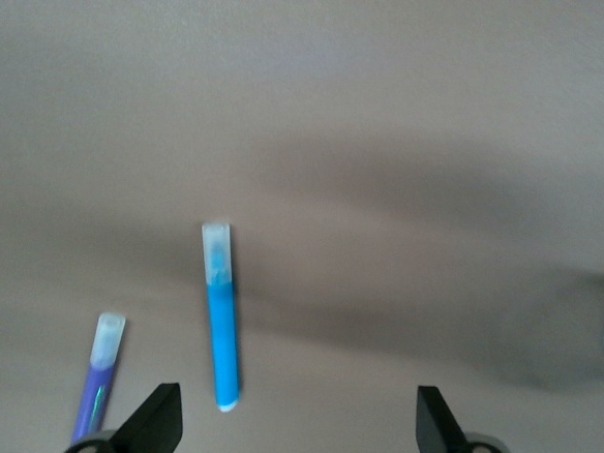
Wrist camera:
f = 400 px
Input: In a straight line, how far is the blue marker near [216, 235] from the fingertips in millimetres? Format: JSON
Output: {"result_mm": 110}
